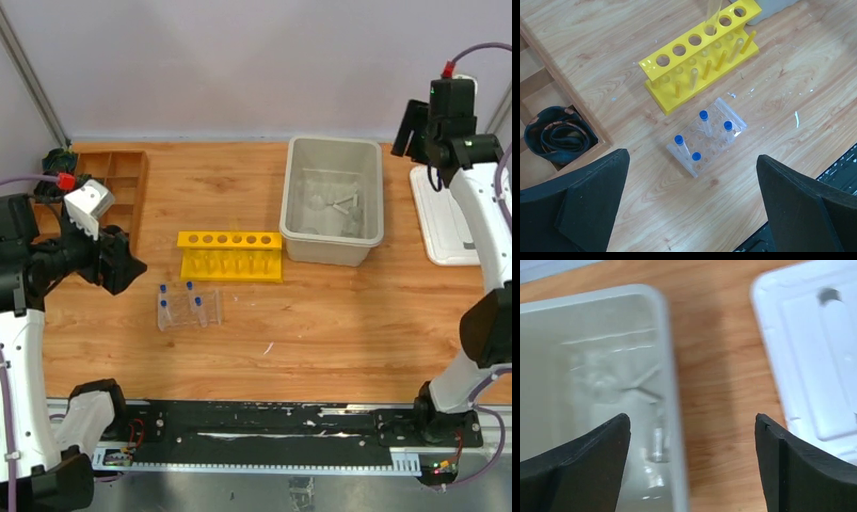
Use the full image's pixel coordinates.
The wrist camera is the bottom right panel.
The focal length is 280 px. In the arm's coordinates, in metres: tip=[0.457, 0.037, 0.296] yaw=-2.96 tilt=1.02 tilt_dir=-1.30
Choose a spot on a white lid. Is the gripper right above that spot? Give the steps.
White lid: at (855, 353)
Where the gripper would land: (724, 423)
Error right in the picture ≈ 0.186 m
Error up in the picture ≈ 0.099 m
Picture right, in the arm's axes = (cos(yaw), sin(yaw)) = (cos(-2.96), sin(-2.96)) = (-0.984, -0.181)
Picture up, in the arm's axes = (-sin(yaw), cos(yaw)) = (0.181, -0.984)
Move = error right × picture right + error up × picture up = 0.186 × (-0.984, -0.181) + 0.099 × (0.181, -0.984) = (-0.165, -0.131) m
New position = tip + move = (0.457, 0.037) + (-0.165, -0.131) = (0.292, -0.094) m
Length of the move = √((-0.165)² + (-0.131)²) = 0.211 m
Lined up (within 0.02 m)? 0.211 ≥ 0.02, so no
